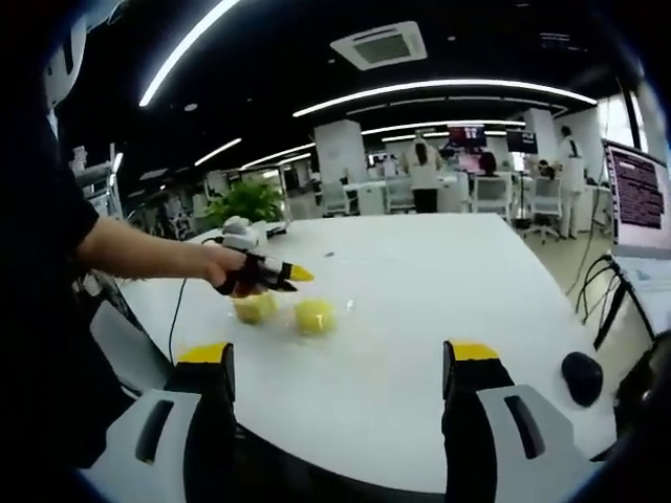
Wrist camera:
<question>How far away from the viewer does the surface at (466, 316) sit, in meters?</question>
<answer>Roughly 0.345 metres.</answer>
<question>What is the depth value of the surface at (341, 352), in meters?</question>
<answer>0.336 metres from the camera.</answer>
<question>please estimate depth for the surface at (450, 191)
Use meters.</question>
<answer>2.752 metres or so.</answer>
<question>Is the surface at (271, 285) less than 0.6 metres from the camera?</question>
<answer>Yes</answer>
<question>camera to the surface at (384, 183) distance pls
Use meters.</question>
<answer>3.201 metres or so.</answer>
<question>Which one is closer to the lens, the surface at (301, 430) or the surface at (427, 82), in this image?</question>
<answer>The surface at (301, 430) is closer to the camera.</answer>
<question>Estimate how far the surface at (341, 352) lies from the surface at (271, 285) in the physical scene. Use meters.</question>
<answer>~0.184 metres</answer>
